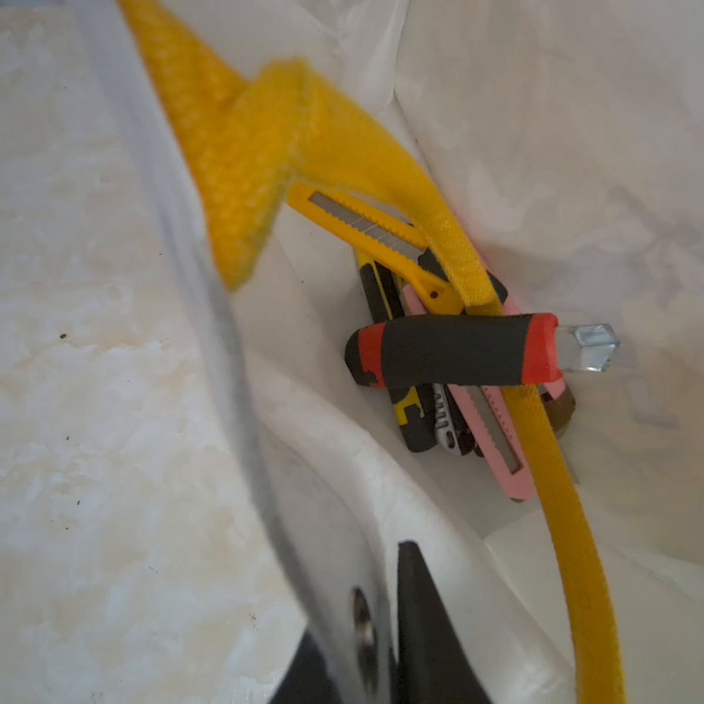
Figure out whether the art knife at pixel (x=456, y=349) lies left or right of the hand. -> Right, as far as I can tell.
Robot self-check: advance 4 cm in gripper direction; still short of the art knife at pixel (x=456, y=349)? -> yes
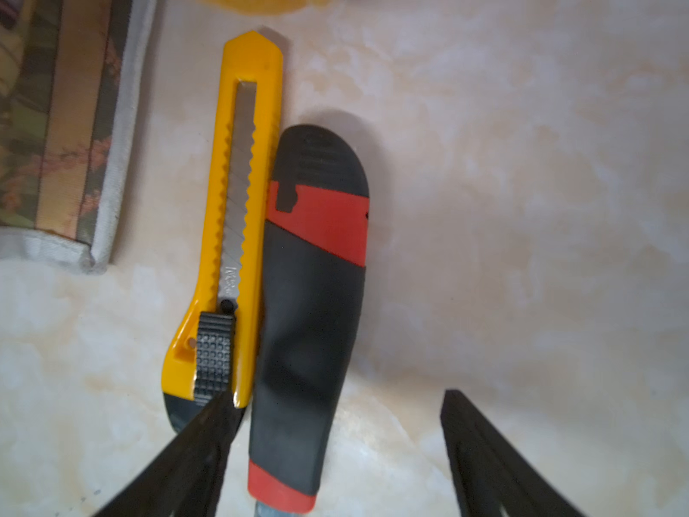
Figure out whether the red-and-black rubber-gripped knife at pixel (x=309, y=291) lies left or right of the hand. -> Left, as far as I can tell.
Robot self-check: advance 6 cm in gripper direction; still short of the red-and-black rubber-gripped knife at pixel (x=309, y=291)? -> no
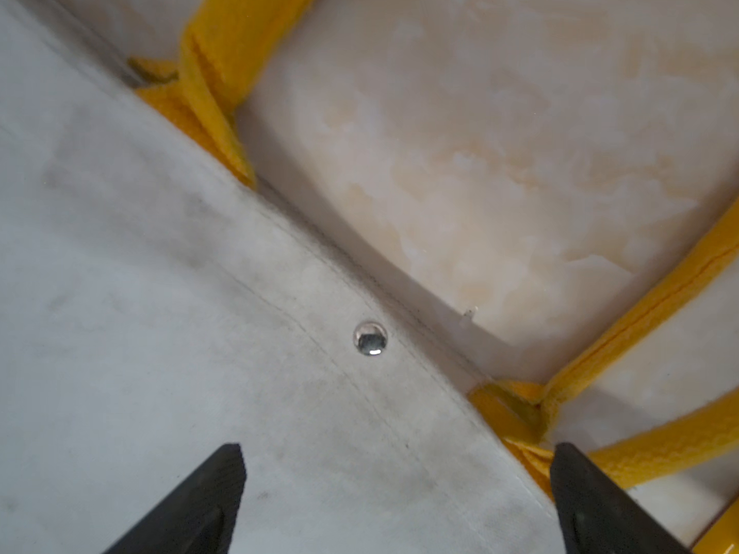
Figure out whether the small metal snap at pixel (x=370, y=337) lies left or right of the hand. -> Left, as far as I can tell.
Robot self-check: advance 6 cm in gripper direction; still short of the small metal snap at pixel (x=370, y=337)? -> no
